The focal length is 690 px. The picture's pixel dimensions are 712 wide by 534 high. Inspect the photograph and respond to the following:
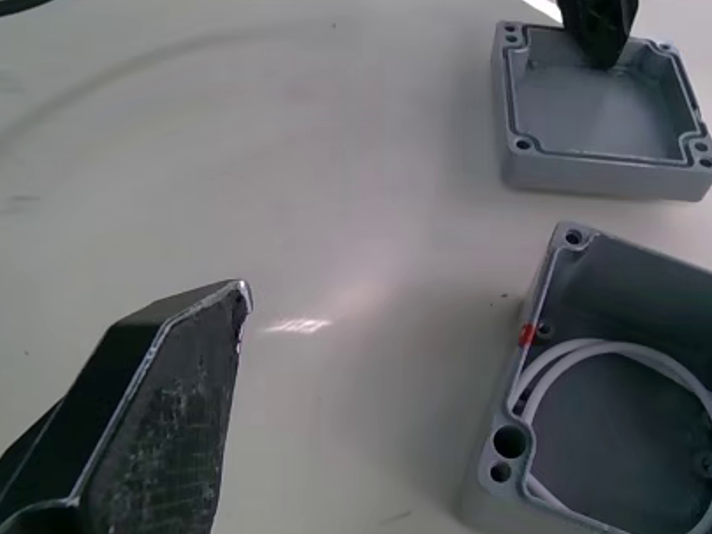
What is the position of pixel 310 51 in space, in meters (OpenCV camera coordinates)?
(-0.017, -0.084, 0.269)

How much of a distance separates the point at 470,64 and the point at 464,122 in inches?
1.17

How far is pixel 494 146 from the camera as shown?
0.249 meters

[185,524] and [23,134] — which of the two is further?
[23,134]

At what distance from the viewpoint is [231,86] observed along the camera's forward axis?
260 mm

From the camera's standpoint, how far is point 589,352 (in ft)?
0.628

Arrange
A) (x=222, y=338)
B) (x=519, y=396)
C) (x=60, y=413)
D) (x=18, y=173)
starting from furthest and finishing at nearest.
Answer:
(x=18, y=173) → (x=519, y=396) → (x=222, y=338) → (x=60, y=413)

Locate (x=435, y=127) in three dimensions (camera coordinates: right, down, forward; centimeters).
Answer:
(3.0, -5.2, 25.3)

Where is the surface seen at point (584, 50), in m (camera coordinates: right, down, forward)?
(0.087, -0.083, 0.252)

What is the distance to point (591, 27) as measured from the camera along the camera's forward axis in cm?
24.1

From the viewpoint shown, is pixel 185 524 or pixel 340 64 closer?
pixel 185 524

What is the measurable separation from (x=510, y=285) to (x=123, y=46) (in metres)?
0.171

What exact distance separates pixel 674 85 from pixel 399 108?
105mm

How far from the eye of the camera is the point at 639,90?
25.6 centimetres

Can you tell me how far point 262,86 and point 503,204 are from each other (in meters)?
0.100

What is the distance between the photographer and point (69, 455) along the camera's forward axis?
0.064 meters

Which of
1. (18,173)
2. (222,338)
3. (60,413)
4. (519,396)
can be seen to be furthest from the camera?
(18,173)

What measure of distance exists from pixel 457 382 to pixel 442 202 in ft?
0.216

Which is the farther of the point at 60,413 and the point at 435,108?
the point at 435,108

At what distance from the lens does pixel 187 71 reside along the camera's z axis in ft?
0.864

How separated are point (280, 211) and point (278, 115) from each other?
0.138 feet

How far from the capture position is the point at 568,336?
0.203 metres

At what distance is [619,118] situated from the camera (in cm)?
24.8
